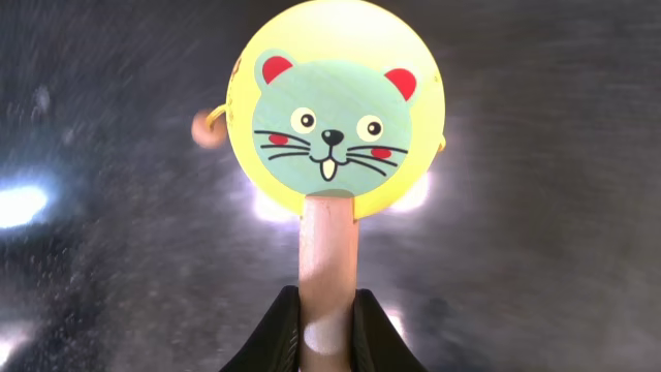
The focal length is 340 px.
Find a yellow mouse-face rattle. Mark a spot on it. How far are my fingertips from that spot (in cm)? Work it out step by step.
Where the fingertips would meet: at (329, 293), depth: about 9.9 cm
Yellow mouse-face rattle: at (334, 109), depth: about 8.2 cm
Forward = object depth - fingertip depth = 8.2 - 9.9 = -1.7 cm
Right of the fingertips: about 0.1 cm
Down from the fingertips: about -5.0 cm
Straight-line distance = sqrt(forward^2 + right^2 + down^2) = sqrt((-1.7)^2 + 0.1^2 + (-5.0)^2) = 5.3 cm
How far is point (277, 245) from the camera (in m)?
0.24
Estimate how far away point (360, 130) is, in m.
0.08
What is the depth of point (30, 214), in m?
0.22
